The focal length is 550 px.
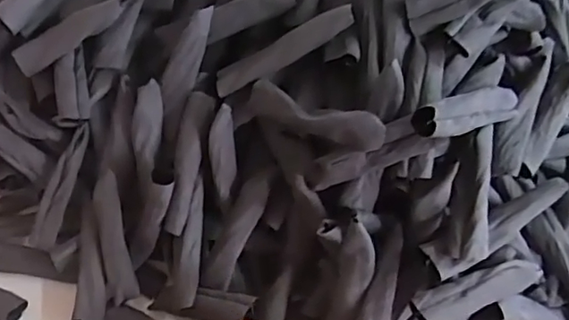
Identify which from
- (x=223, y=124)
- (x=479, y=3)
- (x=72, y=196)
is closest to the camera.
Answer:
(x=479, y=3)

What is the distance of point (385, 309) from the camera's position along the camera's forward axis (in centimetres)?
54.8

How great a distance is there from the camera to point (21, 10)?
573 millimetres

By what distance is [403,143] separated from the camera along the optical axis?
504mm

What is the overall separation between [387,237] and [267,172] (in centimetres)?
13.8

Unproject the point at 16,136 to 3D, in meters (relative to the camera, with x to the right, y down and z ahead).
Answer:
(-0.305, -0.026, 0.602)

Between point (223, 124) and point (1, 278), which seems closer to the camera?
point (223, 124)

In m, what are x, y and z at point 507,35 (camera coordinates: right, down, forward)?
(0.218, -0.123, 0.575)

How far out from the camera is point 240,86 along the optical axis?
558 millimetres

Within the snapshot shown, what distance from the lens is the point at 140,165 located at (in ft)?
1.99

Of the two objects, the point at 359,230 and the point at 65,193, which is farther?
the point at 65,193

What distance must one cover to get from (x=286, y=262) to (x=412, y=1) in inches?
11.56

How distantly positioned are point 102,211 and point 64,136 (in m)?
0.10

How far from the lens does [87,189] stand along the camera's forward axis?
0.62 meters

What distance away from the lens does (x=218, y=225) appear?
0.62 metres

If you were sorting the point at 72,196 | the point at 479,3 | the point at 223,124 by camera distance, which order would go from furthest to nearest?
the point at 72,196 → the point at 223,124 → the point at 479,3

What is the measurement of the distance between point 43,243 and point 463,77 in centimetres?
48.1

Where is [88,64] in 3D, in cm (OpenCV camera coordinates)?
(-21.7, -10.5, 59.3)

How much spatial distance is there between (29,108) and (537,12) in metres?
0.54

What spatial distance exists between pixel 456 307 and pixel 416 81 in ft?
0.68

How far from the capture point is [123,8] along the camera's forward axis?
22.49 inches

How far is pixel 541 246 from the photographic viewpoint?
0.59 m

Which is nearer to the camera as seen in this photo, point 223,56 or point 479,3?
point 479,3
